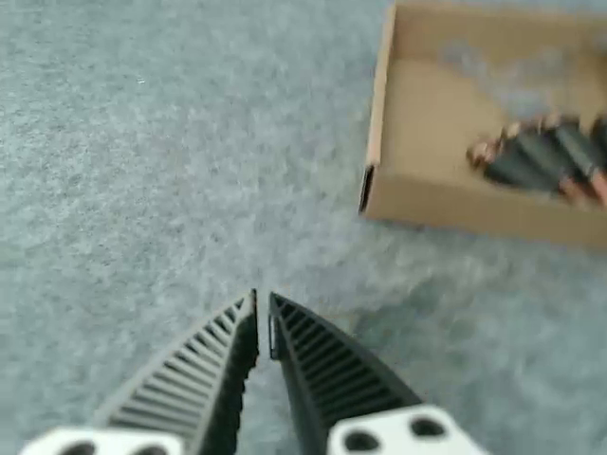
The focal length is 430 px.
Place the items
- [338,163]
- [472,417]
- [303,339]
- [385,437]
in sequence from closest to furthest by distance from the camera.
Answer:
[385,437], [303,339], [472,417], [338,163]

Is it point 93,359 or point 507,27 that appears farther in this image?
point 507,27

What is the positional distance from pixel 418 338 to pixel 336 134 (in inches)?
5.05

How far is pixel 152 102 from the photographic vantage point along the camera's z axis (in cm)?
27.1

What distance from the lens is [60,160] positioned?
0.812ft

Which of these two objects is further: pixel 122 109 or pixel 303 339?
pixel 122 109

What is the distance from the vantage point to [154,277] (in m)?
0.210

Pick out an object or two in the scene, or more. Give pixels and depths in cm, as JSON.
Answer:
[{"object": "box", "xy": [454, 205], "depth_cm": 20.3}]

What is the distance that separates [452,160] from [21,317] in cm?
23.7

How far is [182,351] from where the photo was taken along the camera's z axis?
98mm

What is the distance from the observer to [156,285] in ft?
0.680

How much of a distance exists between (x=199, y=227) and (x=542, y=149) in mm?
180

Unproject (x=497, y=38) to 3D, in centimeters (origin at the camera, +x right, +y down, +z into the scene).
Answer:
(12.6, -11.8, 27.1)

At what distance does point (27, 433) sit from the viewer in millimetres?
175

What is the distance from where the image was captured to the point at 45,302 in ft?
0.662

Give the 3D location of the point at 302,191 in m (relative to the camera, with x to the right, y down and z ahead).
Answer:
(0.003, -0.019, 0.234)

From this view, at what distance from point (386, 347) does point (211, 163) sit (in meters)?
0.136

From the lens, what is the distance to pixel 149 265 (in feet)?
0.697
